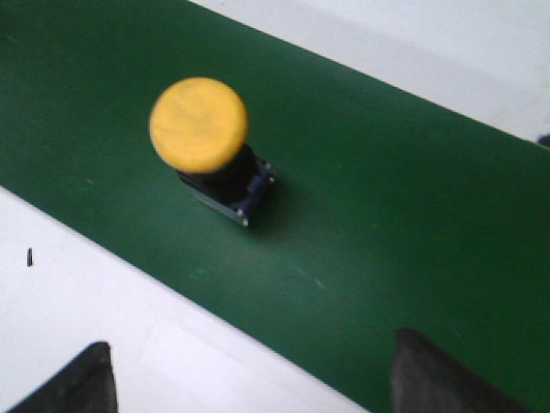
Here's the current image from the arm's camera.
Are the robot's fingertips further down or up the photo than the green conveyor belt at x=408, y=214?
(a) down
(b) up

(a)

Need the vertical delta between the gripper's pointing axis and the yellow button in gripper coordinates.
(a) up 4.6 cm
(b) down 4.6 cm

(a)

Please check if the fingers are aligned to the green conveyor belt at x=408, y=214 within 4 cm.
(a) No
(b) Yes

(a)

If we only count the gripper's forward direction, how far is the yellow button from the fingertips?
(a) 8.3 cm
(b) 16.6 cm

(a)

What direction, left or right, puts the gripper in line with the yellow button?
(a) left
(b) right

(a)

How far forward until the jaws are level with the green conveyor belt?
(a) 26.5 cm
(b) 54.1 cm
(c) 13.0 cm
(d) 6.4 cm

(c)

